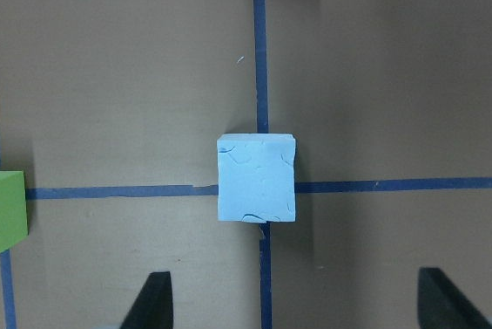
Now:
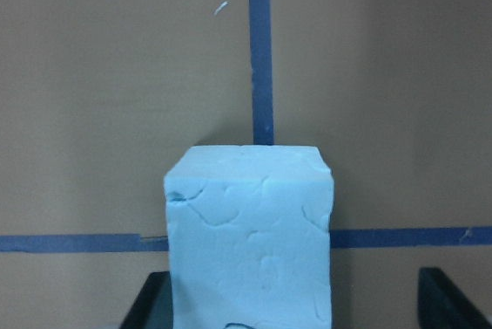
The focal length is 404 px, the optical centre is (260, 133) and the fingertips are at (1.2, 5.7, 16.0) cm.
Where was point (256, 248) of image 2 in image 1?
[259, 175]
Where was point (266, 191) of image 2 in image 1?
[264, 147]
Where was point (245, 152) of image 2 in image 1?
[253, 135]
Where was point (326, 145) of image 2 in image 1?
[296, 133]
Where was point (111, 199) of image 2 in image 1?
[177, 164]
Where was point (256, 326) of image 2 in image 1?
[259, 215]
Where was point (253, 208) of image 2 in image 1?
[259, 155]
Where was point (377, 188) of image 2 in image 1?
[325, 157]
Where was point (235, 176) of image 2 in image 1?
[250, 140]
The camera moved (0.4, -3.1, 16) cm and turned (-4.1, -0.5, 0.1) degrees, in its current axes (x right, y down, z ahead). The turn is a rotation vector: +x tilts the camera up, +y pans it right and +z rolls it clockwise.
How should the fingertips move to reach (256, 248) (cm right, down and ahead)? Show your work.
Same point in image 1: (259, 175)
Lens distortion: small
Corrected for the turn = (259, 175) rotated by (4.1, 0.5, -0.1) degrees = (263, 146)
Shift in y = 146 − 248 = -102 px
Pixels from centre = 146 − 133 = 13 px
Depth = (focal length × move down − pixels from centre × move ahead) / shift = (404 × (-3.1) − 13 × 16) / (-102) = (-1252.4 − 208) / (-102) = -1460.4 / (-102) = 14.3 cm
Right of the camera = (x − centre x) × depth / focal length = (256 − 260) × 14.3 / 404 = -0.1 cm
Down from the camera = (y − centre y) × depth / focal length = (248 − 133) × 14.3 / 404 = 4.1 cm
Offset = (right, down, depth) − fingertips = (-0.1, 4.1, 14.3) − (1.2, 5.7, 16.0) = (-1.3, -1.6, -1.7) cm
Between the fingers? no
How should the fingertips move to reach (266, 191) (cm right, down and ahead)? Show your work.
Same point in image 1: (264, 147)
Lens distortion: small
Corrected for the turn = (264, 147) rotated by (4.1, 0.5, -0.1) degrees = (268, 118)
Shift in y = 118 − 191 = -73 px
Pixels from centre = 118 − 133 = -15 px
Depth = (focal length × move down − pixels from centre × move ahead) / shift = (404 × (-3.1) − (-15) × 16) / (-73) = (-1252.4 − (-240)) / (-73) = -1012.4 / (-73) = 13.9 cm
Right of the camera = (x − centre x) × depth / focal length = (266 − 260) × 13.9 / 404 = 0.2 cm
Down from the camera = (y − centre y) × depth / focal length = (191 − 133) × 13.9 / 404 = 2.0 cm
Offset = (right, down, depth) − fingertips = (0.2, 2.0, 13.9) − (1.2, 5.7, 16.0) = (-1.0, -3.7, -2.1) cm
Between the fingers? no
